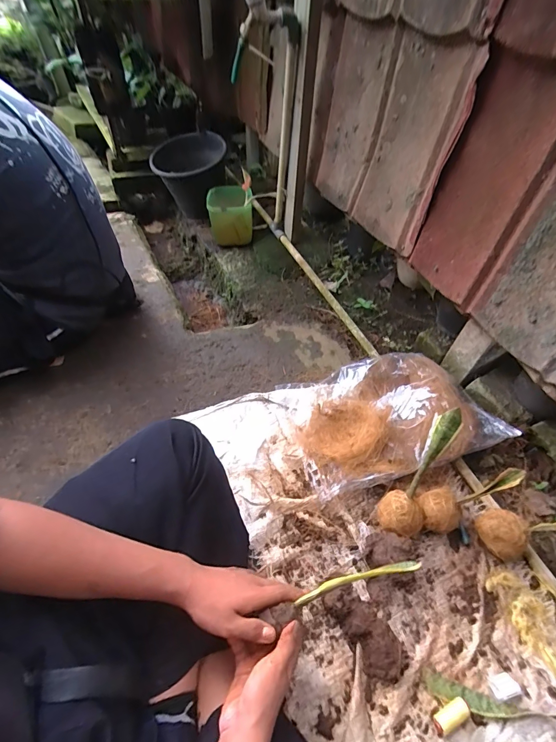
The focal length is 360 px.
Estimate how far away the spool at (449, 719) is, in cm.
53.6
